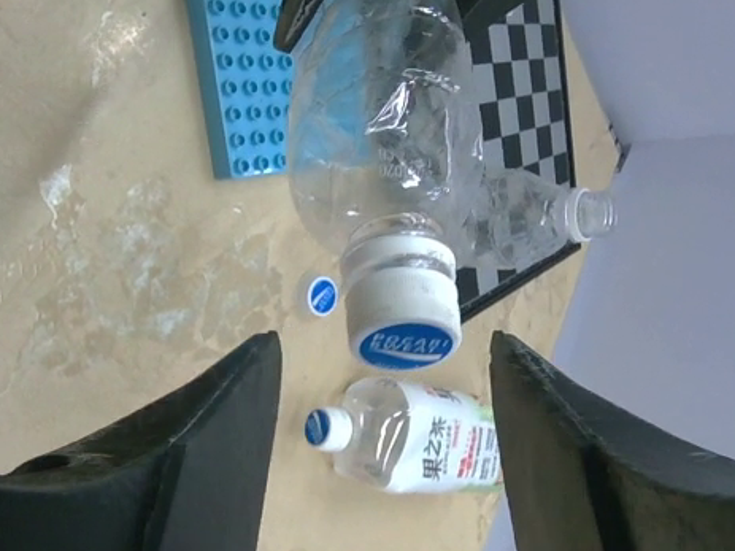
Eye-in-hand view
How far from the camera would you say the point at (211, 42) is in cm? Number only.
37.5
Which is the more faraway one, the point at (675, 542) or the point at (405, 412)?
point at (405, 412)
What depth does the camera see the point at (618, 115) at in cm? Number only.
90.3
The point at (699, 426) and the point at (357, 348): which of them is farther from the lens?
point at (699, 426)
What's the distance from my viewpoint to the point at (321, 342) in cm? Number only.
47.9
